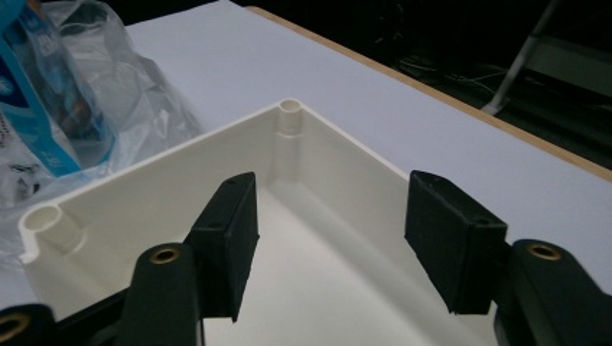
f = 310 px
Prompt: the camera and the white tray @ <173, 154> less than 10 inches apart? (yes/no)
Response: Yes

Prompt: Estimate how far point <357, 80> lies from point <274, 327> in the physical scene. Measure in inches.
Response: 13.6 inches

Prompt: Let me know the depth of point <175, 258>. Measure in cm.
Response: 6.2 centimeters

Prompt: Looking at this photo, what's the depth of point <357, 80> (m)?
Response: 0.444 meters

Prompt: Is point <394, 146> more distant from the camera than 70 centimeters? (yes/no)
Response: No

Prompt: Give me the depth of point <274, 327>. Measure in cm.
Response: 21.3 centimeters

